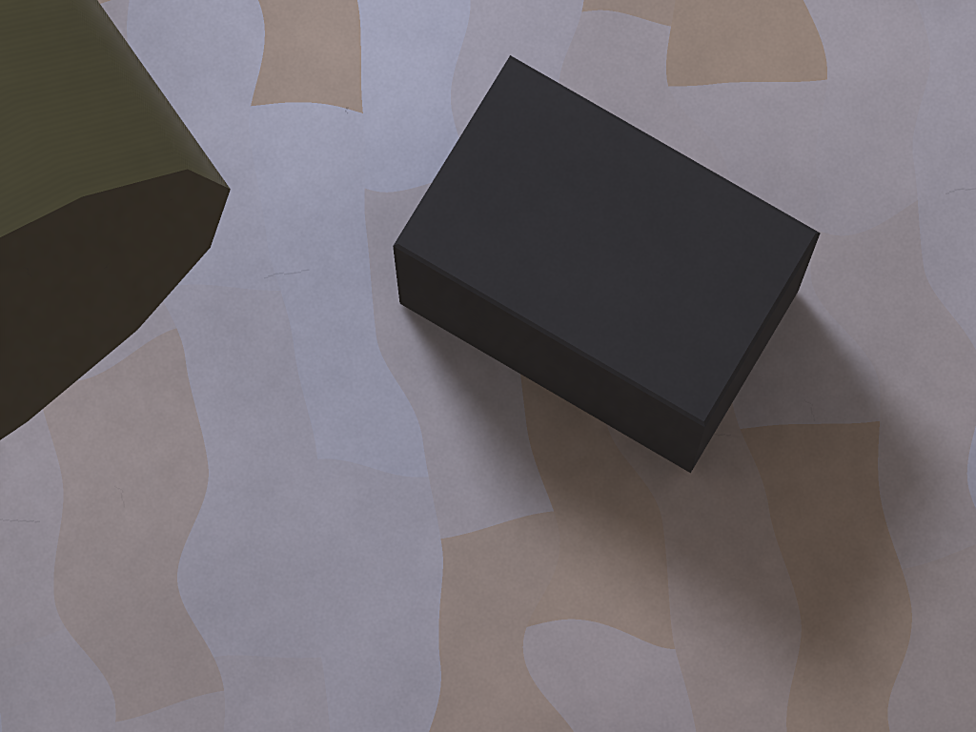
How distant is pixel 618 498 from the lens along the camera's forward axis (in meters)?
0.820

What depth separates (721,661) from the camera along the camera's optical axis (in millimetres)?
813

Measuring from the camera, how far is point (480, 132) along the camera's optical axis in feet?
2.542

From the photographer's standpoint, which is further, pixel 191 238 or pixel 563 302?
pixel 563 302

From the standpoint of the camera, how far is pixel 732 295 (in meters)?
0.768

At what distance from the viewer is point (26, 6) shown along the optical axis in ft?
1.279

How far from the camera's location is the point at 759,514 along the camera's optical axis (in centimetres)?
81.9

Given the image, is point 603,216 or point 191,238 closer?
point 191,238

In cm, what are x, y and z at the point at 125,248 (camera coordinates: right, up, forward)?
(-3.9, 1.3, 40.5)

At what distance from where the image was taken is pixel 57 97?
1.260ft

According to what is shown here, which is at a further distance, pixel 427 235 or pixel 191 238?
pixel 427 235

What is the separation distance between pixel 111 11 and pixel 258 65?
0.117 ft

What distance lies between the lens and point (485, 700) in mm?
811

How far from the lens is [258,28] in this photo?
0.841 m

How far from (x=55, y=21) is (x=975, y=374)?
461mm

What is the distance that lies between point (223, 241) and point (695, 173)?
118 mm

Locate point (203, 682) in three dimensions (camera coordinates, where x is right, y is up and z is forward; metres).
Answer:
(-0.062, -0.069, 0.812)

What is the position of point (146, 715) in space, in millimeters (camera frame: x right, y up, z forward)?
(-74, -76, 811)

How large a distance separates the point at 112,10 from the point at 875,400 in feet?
0.632

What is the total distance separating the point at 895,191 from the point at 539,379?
0.091 m

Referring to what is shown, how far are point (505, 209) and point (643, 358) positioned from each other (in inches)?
1.67
